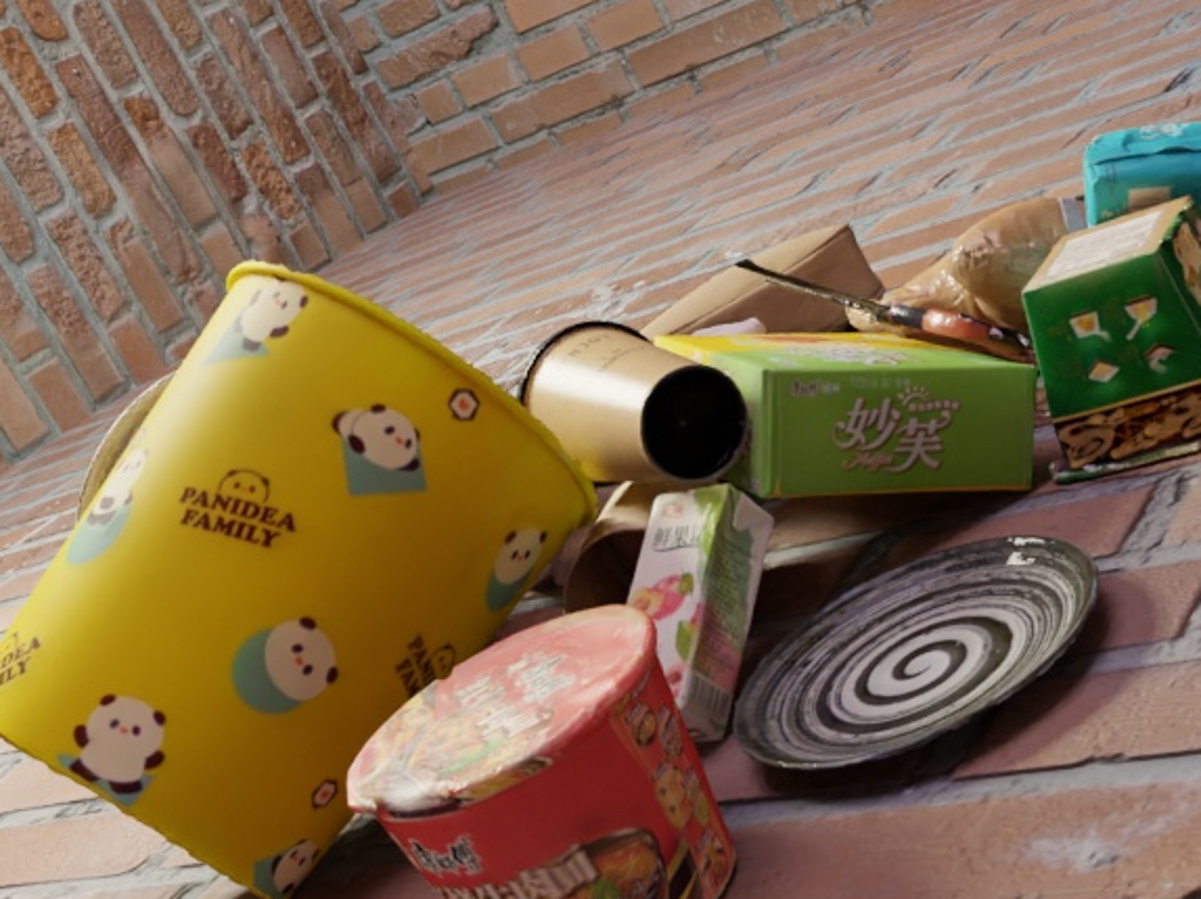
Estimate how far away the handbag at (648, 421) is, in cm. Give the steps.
Opposite edges: (519, 399), (745, 401)
Actual span parallel to the image plane ≈ 14.4 cm
Span in pixels = √((745 - 519)² + (401 - 399)²) = 226 px
Focal length ≈ 1920 px
Distance from the camera = focal length · actual span / span in pixels = 1920 · 14.4 / 226 = 122.3 cm
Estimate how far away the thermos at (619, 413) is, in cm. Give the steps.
Opposite edges: (521, 403), (745, 403)
Actual span parallel to the image plane ≈ 11.8 cm
Span in pixels = 745 - 521 = 224 px
Distance from the camera = focal length · actual span / span in pixels = 1920 · 11.8 / 224 = 101.1 cm
